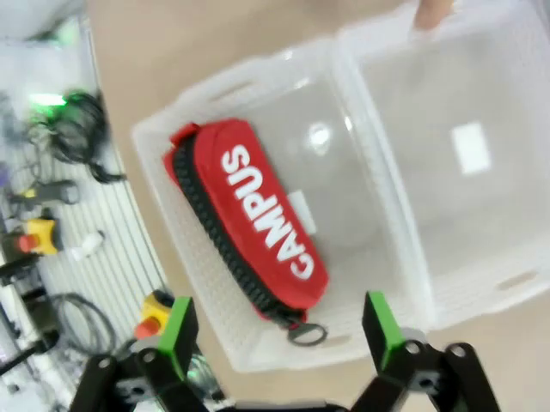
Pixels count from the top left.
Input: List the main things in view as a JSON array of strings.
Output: ["red pouch", "clear plastic bins", "gripper fingers with green tips", "black cables", "yellow and red-orange devices", "tan tabletop", "fingertip"]
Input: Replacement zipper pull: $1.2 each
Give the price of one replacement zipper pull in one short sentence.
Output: One replacement zipper pull costs $1.2.
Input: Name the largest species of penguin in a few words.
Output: The emperor penguin
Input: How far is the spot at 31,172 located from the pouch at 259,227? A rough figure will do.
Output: About 642 millimeters.
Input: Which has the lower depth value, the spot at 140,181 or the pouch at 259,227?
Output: The pouch at 259,227.
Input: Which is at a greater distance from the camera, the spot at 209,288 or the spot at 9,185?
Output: The spot at 9,185.
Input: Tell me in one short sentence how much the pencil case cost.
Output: I can't tell what the pencil case cost from the photo.
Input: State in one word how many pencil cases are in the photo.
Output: One
